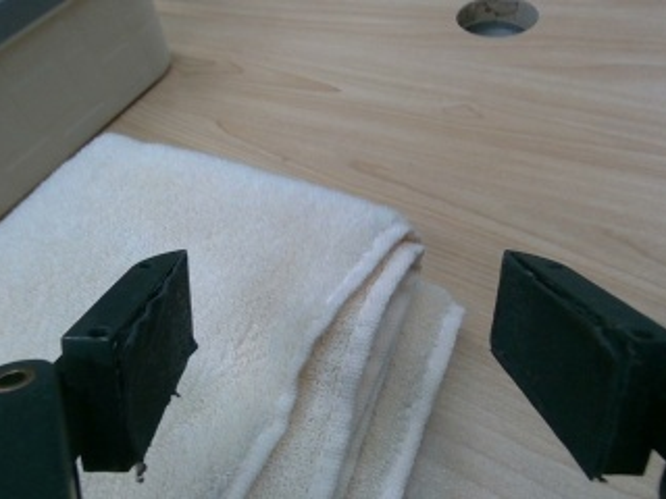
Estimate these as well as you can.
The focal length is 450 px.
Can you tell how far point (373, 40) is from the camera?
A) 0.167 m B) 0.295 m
B
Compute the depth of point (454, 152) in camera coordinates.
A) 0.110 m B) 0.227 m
B
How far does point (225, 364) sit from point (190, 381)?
0.011 m.
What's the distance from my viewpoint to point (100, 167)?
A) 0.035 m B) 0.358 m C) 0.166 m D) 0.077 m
C
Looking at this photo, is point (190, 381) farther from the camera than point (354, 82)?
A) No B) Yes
A
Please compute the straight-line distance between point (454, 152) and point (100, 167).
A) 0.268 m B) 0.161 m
B
